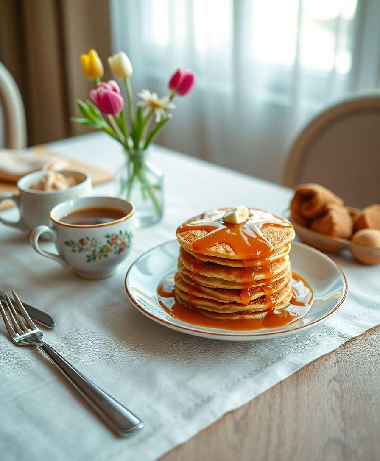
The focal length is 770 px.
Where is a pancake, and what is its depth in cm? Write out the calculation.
Pixel: (233, 304)
Edge pixels: (179, 301), (291, 297)
Span in pixels = sqrt((291 - 179)**2 + (301 - 297)**2) = 112 px
Physical span ~ 10.8 cm
Distance from the camera = focal length * physical span / span in pixels = 770 * 10.8 / 112 = 74.2 cm
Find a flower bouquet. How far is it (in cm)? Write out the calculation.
Pixel: (132, 127)
Edge pixels: (115, 55), (152, 223)
Span in pixels = sqrt((152 - 115)**2 + (223 - 55)**2) = 172 px
Physical span ~ 21.3 cm
Distance from the camera = focal length * physical span / span in pixels = 770 * 21.3 / 172 = 95.4 cm
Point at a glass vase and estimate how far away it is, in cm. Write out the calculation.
Pixel: (141, 187)
Edge pixels: (131, 152), (151, 224)
Span in pixels = sqrt((151 - 131)**2 + (224 - 152)**2) = 75 px
Physical span ~ 9.6 cm
Distance from the camera = focal length * physical span / span in pixels = 770 * 9.6 / 75 = 98.6 cm
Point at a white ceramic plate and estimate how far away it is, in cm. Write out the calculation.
Pixel: (300, 264)
Edge pixels: (125, 288), (347, 292)
Span in pixels = sqrt((347 - 125)**2 + (292 - 288)**2) = 222 px
Physical span ~ 23.0 cm
Distance from the camera = focal length * physical span / span in pixels = 770 * 23.0 / 222 = 79.8 cm
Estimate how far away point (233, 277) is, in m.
0.719
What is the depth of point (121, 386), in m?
0.682
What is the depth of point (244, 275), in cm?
72.1
